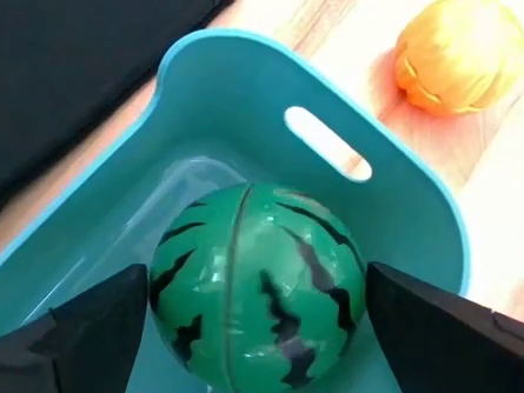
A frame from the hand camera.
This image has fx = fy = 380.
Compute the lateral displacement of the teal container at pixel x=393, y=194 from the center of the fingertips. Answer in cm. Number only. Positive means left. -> -4.6
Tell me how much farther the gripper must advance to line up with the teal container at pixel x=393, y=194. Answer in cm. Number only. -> 2.0
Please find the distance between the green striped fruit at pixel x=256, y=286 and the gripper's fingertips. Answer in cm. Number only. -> 1.9
